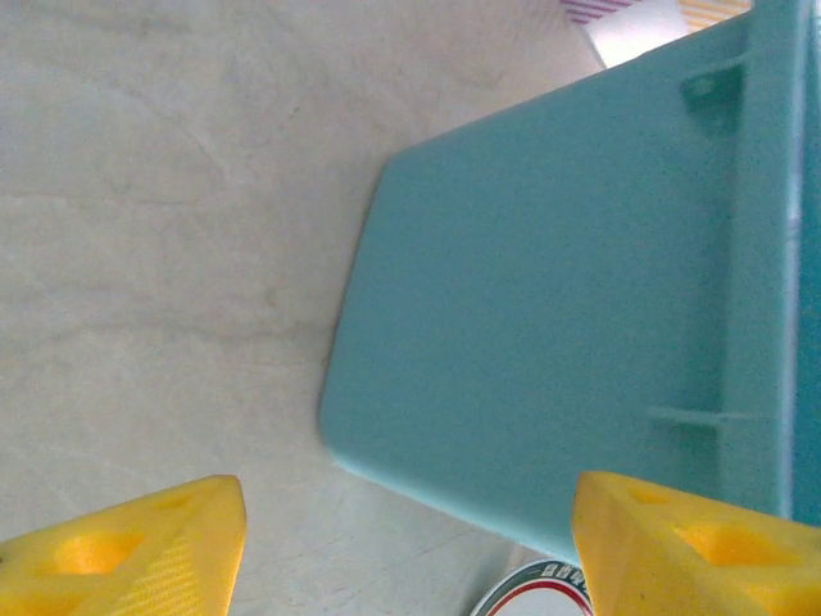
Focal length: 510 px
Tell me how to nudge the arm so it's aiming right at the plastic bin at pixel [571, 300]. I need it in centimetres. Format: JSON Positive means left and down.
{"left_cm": -5.5, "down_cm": -0.2}
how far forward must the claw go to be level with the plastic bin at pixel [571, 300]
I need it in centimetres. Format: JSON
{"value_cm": 8.2}
